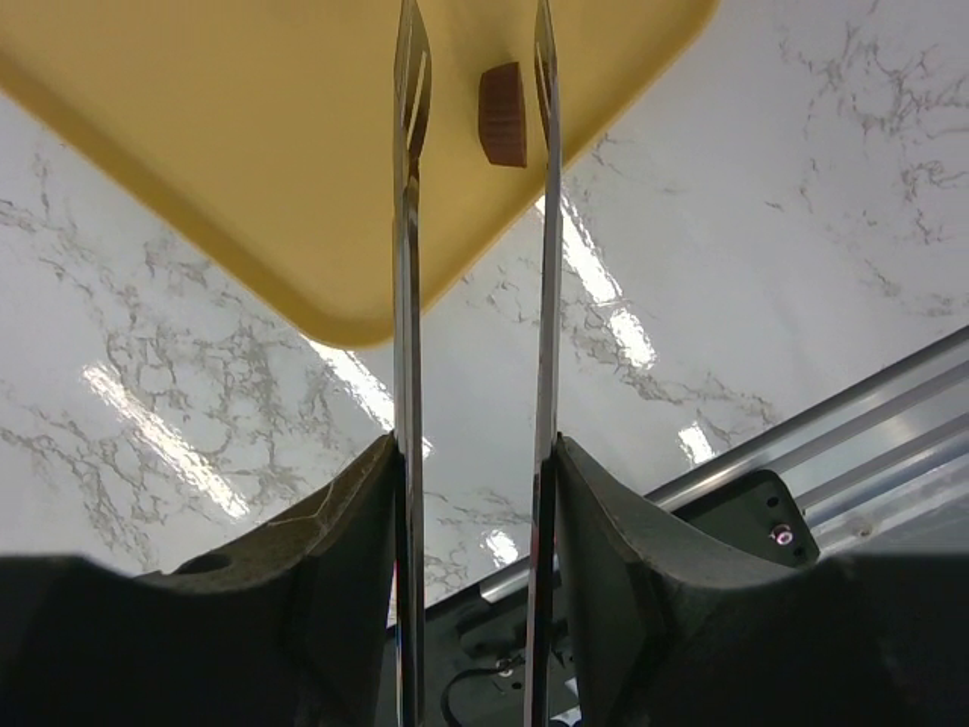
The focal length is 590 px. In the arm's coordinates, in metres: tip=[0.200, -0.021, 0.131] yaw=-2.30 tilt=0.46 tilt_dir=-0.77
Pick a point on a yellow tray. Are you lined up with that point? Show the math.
Yellow tray: at (239, 114)
Spot straight below the gripper: (470, 300)
Gap right in the picture ≈ -0.088 m
Gap up in the picture ≈ 0.077 m
Picture right, in the arm's axes = (cos(yaw), sin(yaw)) = (cos(-2.30), sin(-2.30)) = (-0.666, -0.746)
Picture up, in the arm's axes = (-sin(yaw), cos(yaw)) = (0.746, -0.666)
Move = gap right × picture right + gap up × picture up = -0.088 × (-0.666, -0.746) + 0.077 × (0.746, -0.666) = (0.116, 0.014) m
Target = tip + move = (0.200, -0.021) + (0.116, 0.014) = (0.316, -0.007) m
Distance to move = √(0.116² + 0.014²) = 0.117 m
Lined up (within 0.02 m)? 0.117 ≥ 0.02, so no
